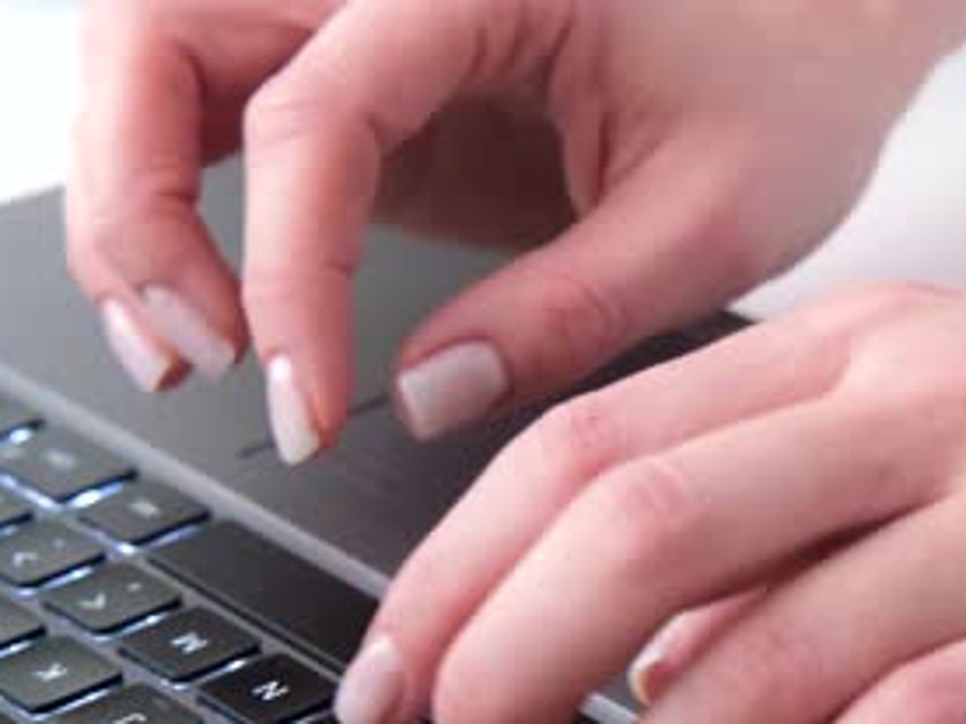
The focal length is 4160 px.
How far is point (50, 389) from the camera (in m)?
0.767
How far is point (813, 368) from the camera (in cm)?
65.9
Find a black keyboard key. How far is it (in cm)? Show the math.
Location: (271, 585)
Edge pixels: (173, 540), (365, 631)
Apparent size = √((365 − 173)² + (631 − 540)²) = 212 px
Physical size ≈ 3.6 cm
Distance from the camera = focal length × physical size / apparent size = 4160 × 3.6 / 212 = 70.6 cm
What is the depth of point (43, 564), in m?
0.709
